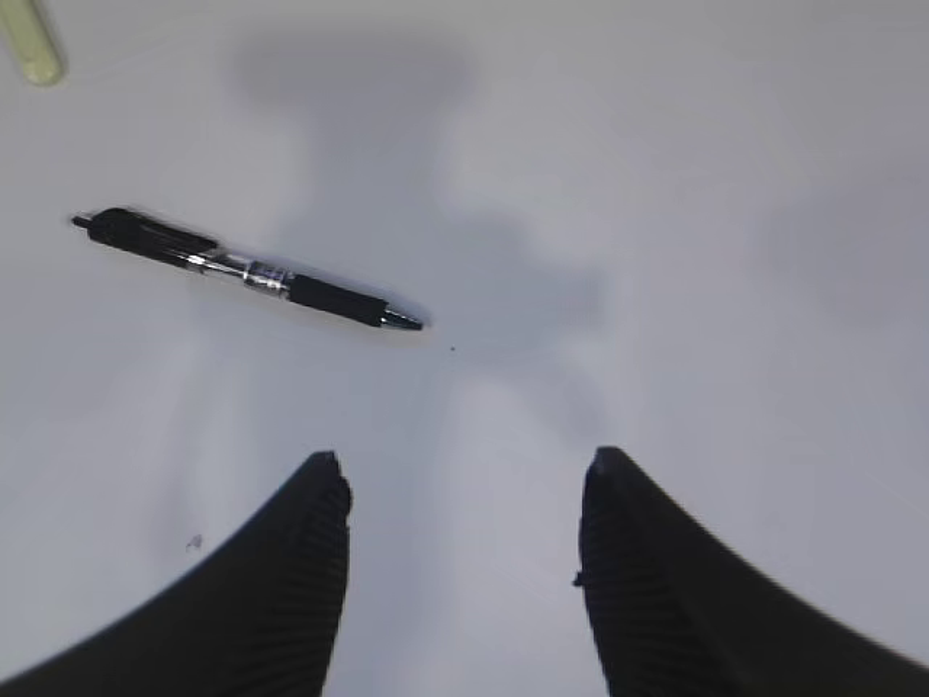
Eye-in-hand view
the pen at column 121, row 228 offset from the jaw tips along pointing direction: 18.2 centimetres
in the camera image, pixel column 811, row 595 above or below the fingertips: Below
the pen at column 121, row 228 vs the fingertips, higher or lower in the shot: Higher
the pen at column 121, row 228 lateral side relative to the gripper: Left
